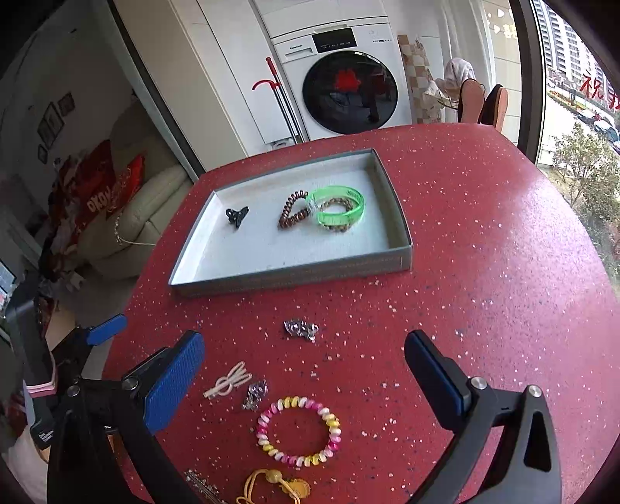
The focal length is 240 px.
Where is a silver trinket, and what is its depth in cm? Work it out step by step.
Position in the image: (300, 330)
Edges: (283, 325), (317, 333)
Span in the image = √((317 − 283)² + (333 − 325)²) = 35 px
True span ≈ 3.4 cm
Depth = focal length × true span ÷ span in the image = 240 × 3.4 ÷ 35 = 23.3 cm
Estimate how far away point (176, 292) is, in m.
0.32
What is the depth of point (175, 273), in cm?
29.3
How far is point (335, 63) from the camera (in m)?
0.85
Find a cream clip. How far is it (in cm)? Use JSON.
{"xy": [228, 381], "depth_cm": 21.0}
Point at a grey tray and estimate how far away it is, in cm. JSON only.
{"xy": [294, 277], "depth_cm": 24.4}
